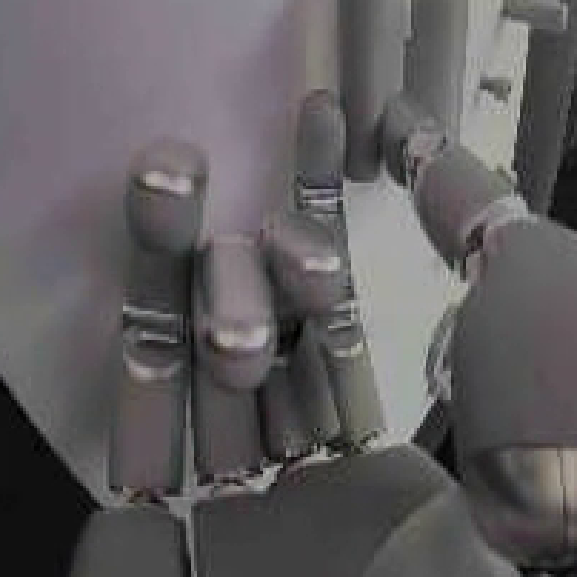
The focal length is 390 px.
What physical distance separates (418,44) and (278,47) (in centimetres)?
5.1

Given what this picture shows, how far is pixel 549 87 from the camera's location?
1.173ft

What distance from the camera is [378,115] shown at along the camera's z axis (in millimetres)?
120

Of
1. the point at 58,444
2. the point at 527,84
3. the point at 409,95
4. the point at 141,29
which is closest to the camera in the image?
the point at 141,29

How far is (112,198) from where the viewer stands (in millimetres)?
92

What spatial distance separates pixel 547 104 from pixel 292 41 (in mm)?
428

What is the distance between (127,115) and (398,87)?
0.087 m

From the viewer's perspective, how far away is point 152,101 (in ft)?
0.294

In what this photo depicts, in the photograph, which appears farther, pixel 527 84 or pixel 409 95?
pixel 527 84

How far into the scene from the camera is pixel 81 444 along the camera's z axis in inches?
4.30

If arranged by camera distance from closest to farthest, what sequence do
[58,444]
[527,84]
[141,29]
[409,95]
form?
[141,29] < [58,444] < [409,95] < [527,84]

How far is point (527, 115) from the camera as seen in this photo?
32.0 cm

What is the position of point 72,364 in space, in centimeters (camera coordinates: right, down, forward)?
(-5.9, 1.7, 10.0)

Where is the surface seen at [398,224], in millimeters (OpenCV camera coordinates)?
(57, -27, 193)

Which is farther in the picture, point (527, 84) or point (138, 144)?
point (527, 84)

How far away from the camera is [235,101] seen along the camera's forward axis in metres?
0.105

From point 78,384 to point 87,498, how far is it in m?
0.040

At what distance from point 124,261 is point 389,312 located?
0.521ft

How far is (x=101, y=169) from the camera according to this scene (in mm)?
88

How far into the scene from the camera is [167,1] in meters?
0.081

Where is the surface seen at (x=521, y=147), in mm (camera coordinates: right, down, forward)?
(237, -115, 332)

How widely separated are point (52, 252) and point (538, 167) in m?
0.525

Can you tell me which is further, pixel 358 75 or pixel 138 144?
pixel 358 75
